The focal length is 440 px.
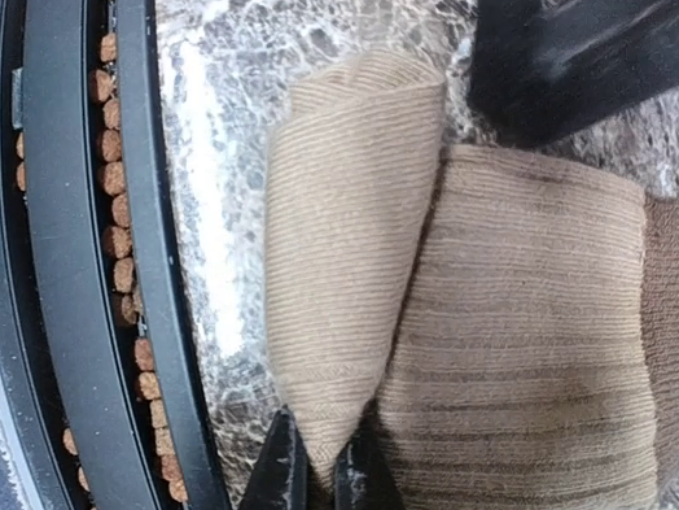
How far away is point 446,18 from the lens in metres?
0.09

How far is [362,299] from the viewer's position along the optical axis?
0.07 m

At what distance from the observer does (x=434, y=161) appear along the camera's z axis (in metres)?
0.08

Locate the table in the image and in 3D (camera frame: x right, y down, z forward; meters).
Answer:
[252,117], at (-0.019, -0.030, 0.093)

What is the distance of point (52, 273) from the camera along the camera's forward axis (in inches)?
3.65

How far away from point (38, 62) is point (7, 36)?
0.067ft

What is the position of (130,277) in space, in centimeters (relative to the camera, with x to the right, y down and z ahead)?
(-4.9, 0.5, 9.6)

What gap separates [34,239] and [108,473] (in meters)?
0.06

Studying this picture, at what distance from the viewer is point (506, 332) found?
0.284 feet

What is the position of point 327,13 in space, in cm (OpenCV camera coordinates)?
(-0.2, -5.5, 9.2)

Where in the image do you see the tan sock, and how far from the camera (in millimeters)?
[524, 376], 87 millimeters

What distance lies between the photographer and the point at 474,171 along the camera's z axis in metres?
0.09

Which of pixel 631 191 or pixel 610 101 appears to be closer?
pixel 610 101

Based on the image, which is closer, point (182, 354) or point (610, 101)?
point (610, 101)

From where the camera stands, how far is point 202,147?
0.304 feet

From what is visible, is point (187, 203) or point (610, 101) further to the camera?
point (187, 203)

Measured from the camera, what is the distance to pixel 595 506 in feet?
0.29

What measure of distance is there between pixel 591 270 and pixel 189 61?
0.335 feet

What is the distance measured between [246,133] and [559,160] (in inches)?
2.69
